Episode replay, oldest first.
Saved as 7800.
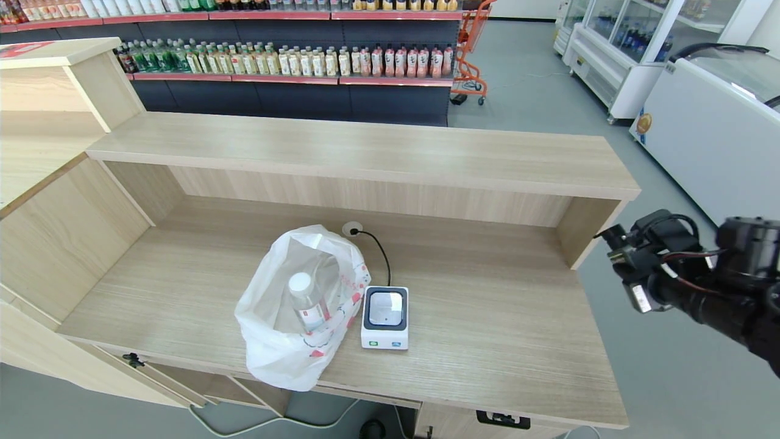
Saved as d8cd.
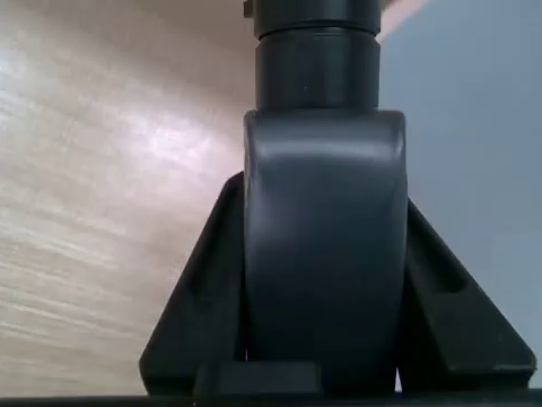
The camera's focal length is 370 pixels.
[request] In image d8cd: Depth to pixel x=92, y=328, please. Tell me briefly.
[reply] About 27.5 centimetres from the camera.
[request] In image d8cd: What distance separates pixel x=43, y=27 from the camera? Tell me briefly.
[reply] Pixel x=43, y=27 sits about 28.2 centimetres away.
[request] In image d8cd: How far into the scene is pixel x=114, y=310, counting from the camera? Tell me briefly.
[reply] Roughly 28.1 centimetres.
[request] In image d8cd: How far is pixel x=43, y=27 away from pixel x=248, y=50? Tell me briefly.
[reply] Around 16.4 centimetres.
